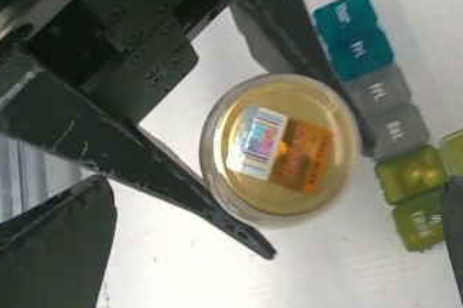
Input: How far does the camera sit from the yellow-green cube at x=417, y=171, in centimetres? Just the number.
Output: 34.1
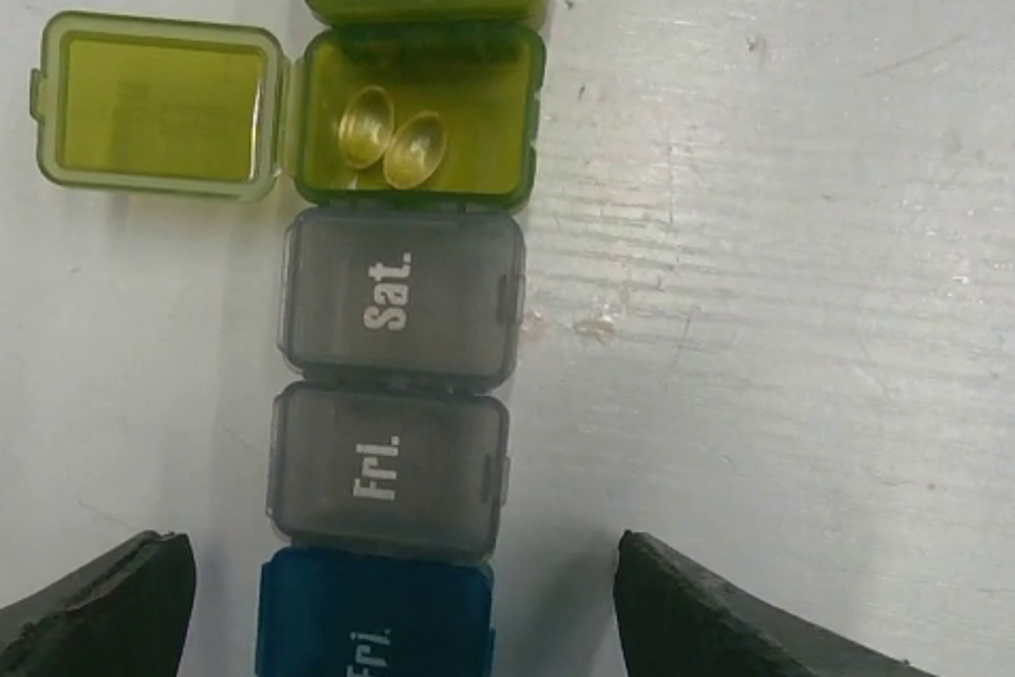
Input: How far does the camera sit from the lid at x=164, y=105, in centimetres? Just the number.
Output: 13.9
